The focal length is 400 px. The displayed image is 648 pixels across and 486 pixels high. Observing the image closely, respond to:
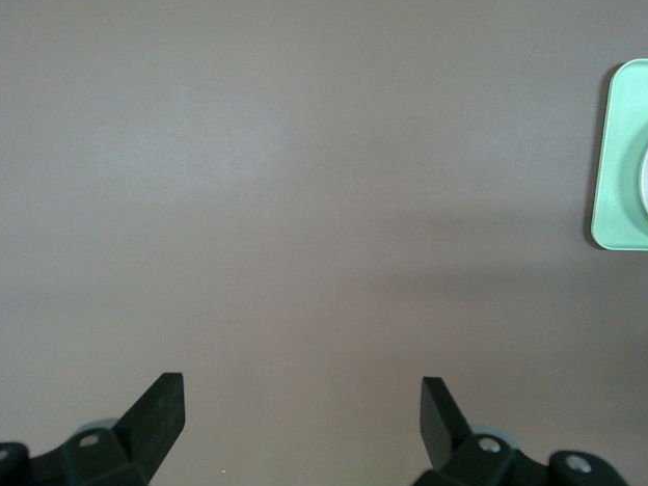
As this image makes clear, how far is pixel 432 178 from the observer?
583 mm

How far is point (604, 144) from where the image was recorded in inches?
22.50

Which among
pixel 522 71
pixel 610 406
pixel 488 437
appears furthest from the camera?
pixel 610 406

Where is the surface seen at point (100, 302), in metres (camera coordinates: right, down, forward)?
(-0.343, 0.092, 0.616)

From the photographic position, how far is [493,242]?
1.951ft

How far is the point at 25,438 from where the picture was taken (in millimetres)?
648

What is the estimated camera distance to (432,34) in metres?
0.556

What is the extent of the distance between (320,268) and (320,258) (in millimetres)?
16

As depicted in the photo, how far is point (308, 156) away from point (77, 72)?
346 mm

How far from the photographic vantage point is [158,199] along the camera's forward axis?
593 millimetres

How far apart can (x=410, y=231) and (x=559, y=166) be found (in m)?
0.234

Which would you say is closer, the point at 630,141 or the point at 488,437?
the point at 488,437

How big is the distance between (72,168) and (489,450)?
0.657 m

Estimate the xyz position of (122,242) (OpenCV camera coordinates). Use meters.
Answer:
(-0.302, -0.001, 0.602)

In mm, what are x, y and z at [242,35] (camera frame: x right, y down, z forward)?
(-113, -287, 559)

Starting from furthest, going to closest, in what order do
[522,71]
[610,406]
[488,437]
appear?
1. [610,406]
2. [522,71]
3. [488,437]

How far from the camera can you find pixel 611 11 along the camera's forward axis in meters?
0.548

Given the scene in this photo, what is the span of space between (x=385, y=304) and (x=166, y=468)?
0.450 meters

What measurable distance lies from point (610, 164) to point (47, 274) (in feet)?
2.795

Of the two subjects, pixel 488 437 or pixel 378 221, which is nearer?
pixel 488 437

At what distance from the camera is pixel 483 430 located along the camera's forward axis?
63.5cm

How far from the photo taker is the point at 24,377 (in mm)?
634

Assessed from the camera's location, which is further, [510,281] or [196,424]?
[196,424]
